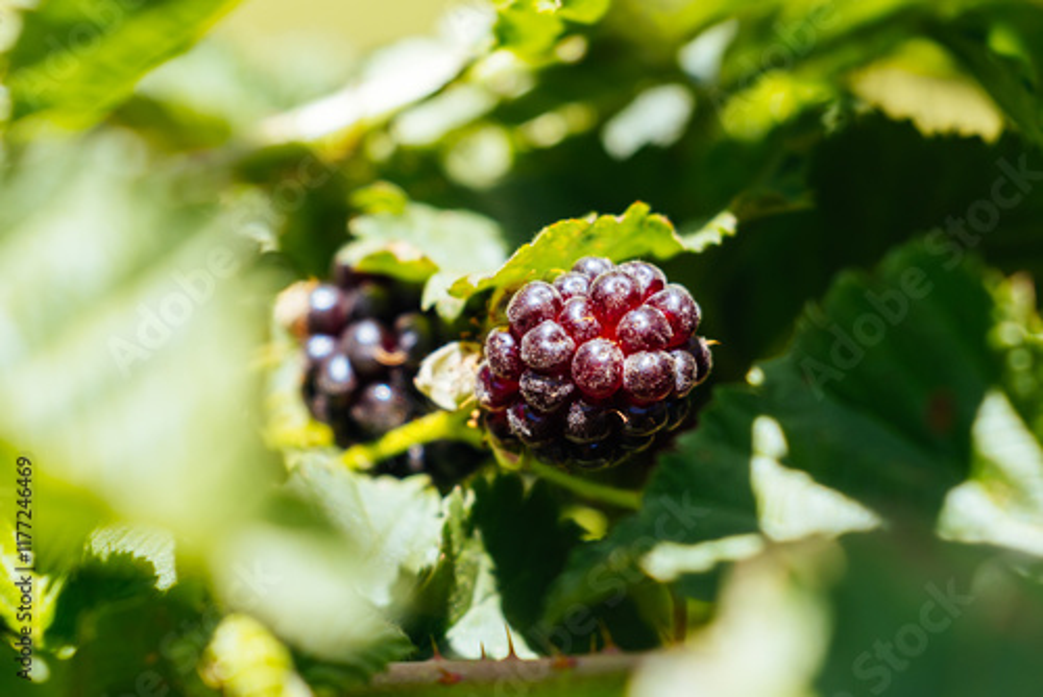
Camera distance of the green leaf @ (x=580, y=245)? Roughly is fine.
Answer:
14 cm
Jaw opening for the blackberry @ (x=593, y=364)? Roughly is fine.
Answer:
2 cm
